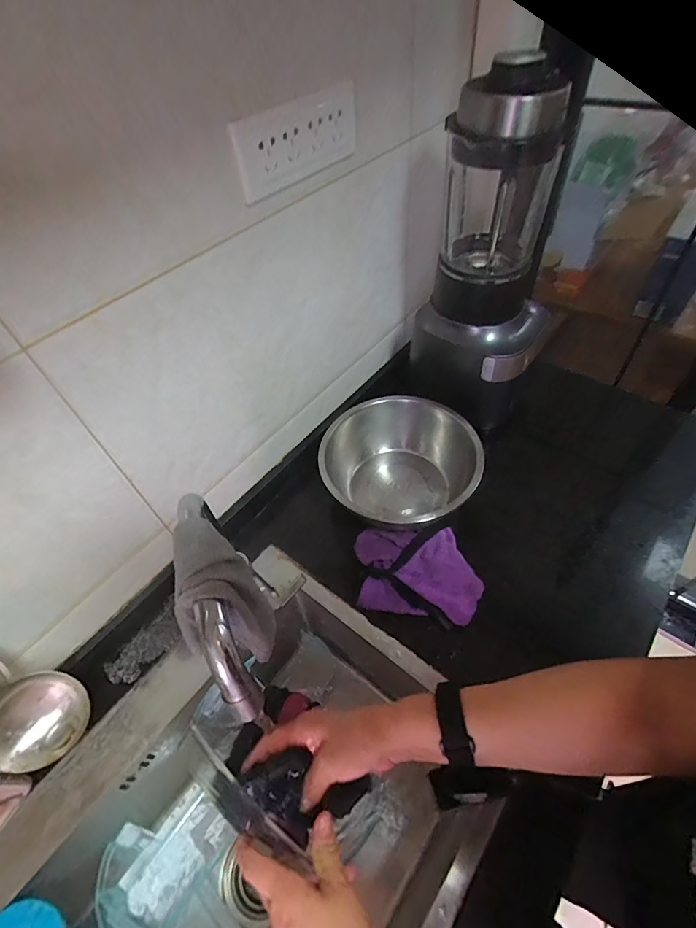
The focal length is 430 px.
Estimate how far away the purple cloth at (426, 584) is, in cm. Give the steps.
Edge pixels: (360, 588), (485, 588)
True span ≈ 18.3 cm
Apparent span = 485 - 360 = 125 px
Depth = focal length × true span / apparent span = 430 × 18.3 / 125 = 63.0 cm
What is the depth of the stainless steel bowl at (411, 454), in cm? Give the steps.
Edge pixels: (317, 461), (484, 461)
True span ≈ 27.8 cm
Apparent span = 484 - 317 = 167 px
Depth = focal length × true span / apparent span = 430 × 27.8 / 167 = 71.6 cm
